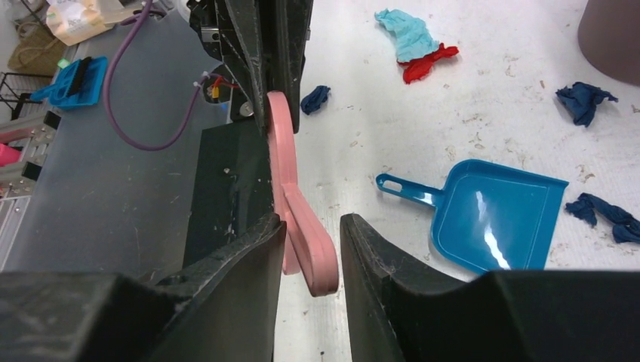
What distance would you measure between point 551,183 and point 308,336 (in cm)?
30.6

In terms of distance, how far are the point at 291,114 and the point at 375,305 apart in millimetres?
155

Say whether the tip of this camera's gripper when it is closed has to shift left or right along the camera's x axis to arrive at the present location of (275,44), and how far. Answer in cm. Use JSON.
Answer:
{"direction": "left", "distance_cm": 2.3}

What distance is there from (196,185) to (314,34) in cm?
31.9

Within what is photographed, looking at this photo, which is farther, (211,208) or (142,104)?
(142,104)

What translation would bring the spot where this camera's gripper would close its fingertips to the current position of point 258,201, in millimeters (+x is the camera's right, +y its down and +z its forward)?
(-78, 11, 302)

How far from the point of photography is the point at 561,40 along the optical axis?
410 millimetres

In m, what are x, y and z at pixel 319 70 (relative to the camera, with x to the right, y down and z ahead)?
(0.003, -0.175, 0.520)

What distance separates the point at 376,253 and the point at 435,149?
0.340 metres

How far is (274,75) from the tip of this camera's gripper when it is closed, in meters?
0.108

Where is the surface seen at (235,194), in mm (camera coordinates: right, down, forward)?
(-117, 20, 468)

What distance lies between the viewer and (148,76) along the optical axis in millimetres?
658

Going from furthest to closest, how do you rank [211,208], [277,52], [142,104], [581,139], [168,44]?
1. [168,44]
2. [142,104]
3. [211,208]
4. [581,139]
5. [277,52]

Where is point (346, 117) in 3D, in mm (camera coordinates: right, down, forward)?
(41, -90, 465)

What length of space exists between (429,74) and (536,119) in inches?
5.71

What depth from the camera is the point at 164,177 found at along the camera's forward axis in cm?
52.6

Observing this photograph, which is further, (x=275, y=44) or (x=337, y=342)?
(x=337, y=342)

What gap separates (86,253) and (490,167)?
58.9 cm

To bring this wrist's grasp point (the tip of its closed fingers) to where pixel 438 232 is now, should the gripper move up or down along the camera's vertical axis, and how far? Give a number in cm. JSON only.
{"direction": "down", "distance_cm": 3.9}

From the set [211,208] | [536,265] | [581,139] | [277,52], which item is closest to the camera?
[277,52]

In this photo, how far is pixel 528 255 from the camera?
323 millimetres

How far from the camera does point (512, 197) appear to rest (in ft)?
1.148

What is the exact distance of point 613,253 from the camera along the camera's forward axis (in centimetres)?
30.4

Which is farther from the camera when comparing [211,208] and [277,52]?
[211,208]

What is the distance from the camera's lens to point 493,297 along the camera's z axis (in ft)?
0.104

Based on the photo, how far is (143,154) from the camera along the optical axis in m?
0.566

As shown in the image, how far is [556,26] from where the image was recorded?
421 millimetres
